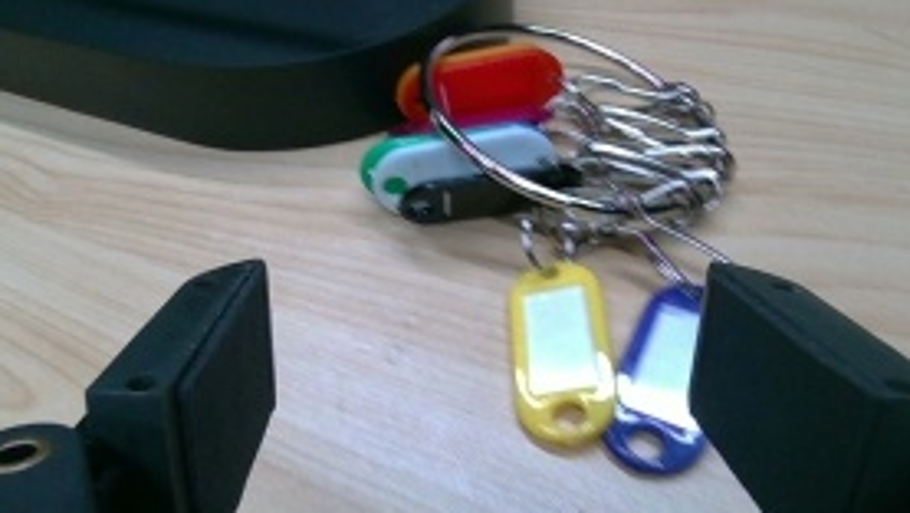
Estimate how far the yellow tag at pixel [563, 369] lies from the black oval tray at pixel [215, 18] in the physical scene. Report lengths in centimeters.
Answer: 21.4 centimeters
I need to know which is nearer the camera, the yellow tag or the black oval tray.
Answer: the yellow tag
